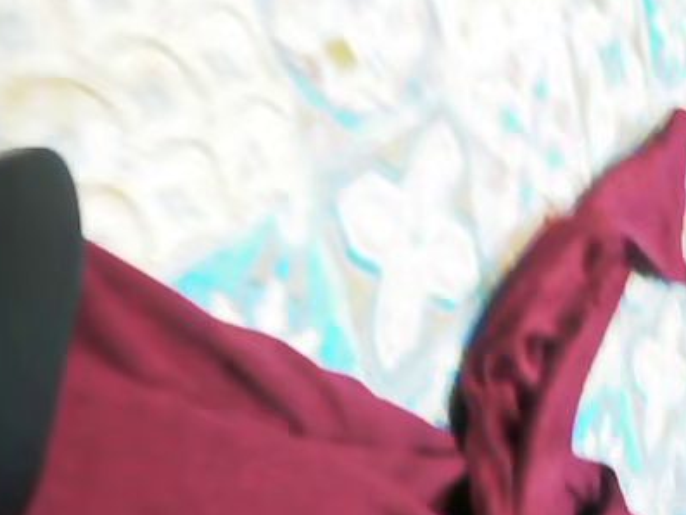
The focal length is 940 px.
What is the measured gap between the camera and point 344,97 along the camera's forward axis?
0.987 feet

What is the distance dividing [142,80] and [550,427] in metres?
0.219

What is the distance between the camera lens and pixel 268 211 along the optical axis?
0.277m

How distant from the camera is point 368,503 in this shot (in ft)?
0.934

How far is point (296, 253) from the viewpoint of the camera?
287 mm

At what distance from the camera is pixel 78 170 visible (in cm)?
22.8

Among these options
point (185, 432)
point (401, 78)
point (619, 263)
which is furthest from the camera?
point (619, 263)

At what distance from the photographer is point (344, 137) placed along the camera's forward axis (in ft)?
0.989

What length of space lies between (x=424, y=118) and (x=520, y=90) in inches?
2.82

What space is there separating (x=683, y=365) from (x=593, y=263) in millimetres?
156

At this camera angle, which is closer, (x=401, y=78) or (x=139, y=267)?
(x=139, y=267)

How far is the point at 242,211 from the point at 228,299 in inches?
0.99

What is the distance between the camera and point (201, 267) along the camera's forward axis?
258 mm

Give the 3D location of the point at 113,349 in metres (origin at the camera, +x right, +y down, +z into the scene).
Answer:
(-0.054, 0.022, 0.227)

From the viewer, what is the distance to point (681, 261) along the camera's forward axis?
0.488 m

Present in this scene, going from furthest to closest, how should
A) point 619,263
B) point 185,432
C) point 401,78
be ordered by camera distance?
point 619,263, point 401,78, point 185,432

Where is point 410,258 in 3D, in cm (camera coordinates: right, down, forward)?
(2.4, 0.0, 33.0)

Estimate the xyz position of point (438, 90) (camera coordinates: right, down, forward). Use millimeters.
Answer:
(35, -60, 339)

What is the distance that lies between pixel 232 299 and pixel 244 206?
0.027 meters

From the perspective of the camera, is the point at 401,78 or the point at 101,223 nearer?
the point at 101,223

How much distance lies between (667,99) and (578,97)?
0.347ft

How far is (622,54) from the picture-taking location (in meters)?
0.456

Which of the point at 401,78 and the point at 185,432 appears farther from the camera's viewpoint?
the point at 401,78
